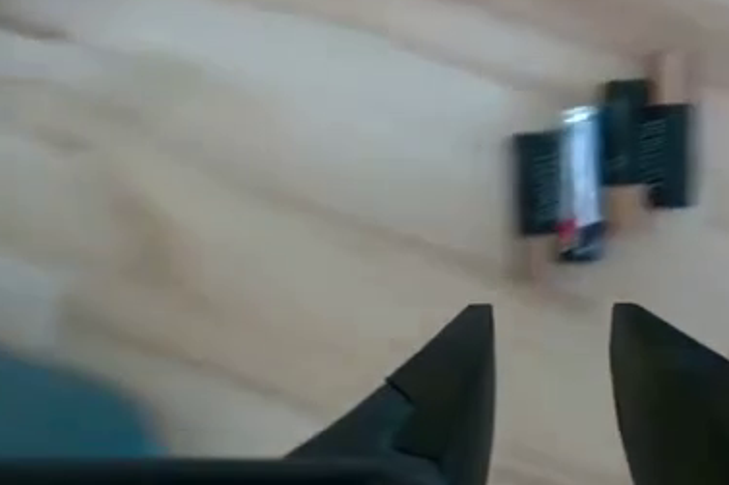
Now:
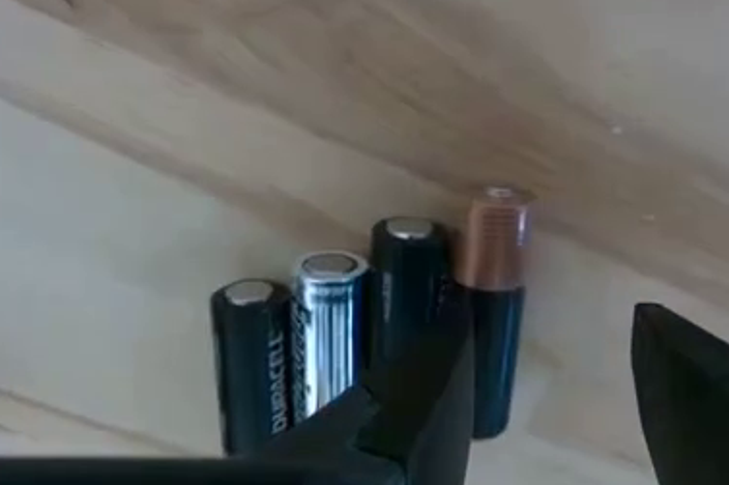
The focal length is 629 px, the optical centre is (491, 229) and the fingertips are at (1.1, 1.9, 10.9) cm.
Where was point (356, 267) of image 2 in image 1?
[591, 111]
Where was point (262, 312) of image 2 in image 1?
[537, 141]
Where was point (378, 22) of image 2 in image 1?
out of view
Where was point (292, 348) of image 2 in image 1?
[560, 160]
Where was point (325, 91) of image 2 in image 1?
[567, 16]
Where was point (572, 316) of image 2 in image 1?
[725, 139]
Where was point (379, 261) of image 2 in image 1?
[607, 101]
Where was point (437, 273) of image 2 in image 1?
[641, 106]
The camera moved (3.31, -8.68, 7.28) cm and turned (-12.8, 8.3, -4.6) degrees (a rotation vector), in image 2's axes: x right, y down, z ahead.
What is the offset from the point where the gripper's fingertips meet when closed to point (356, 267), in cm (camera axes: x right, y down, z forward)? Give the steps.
Same point in image 1: (591, 111)
Lens distortion: small
Without the rotation = (591, 111) rotated by (12.8, -8.3, 4.6) degrees = (518, -35)
Disparity in y = -35 - 267 = -302 px
Pixels from centre = -35 - 229 = -264 px
Depth = (focal length * move down - pixels from centre * move ahead) / disparity = (629 * (-8.68) - (-264) * 7.28) / (-302) = (-5459.72 - (-1921.92)) / (-302) = -3537.8 / (-302) = 11.7 cm
Right of the camera = (x - centre x) * depth / focal length = (356 - 491) * 11.7 / 629 = -2.5 cm
Down from the camera = (y - centre y) * depth / focal length = (267 - 229) * 11.7 / 629 = 0.7 cm
Offset = (right, down, depth) - fingertips = (-2.5, 0.7, 11.7) - (1.1, 1.9, 10.9) = (-3.6, -1.2, 0.8) cm
Between the fingers? maybe
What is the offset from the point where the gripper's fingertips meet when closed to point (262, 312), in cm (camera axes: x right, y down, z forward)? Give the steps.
Same point in image 1: (537, 141)
Lens distortion: small
Without the rotation = (537, 141) rotated by (12.8, -8.3, 4.6) degrees = (459, -9)
Disparity in y = -9 - 312 = -321 px
Pixels from centre = -9 - 229 = -238 px
Depth = (focal length * move down - pixels from centre * move ahead) / disparity = (629 * (-8.68) - (-238) * 7.28) / (-321) = (-5459.72 - (-1732.64)) / (-321) = -3727.08 / (-321) = 11.6 cm
Right of the camera = (x - centre x) * depth / focal length = (262 - 491) * 11.6 / 629 = -4.2 cm
Down from the camera = (y - centre y) * depth / focal length = (312 - 229) * 11.6 / 629 = 1.5 cm
Offset = (right, down, depth) - fingertips = (-4.2, 1.5, 11.6) - (1.1, 1.9, 10.9) = (-5.3, -0.4, 0.7) cm
Between the fingers? no
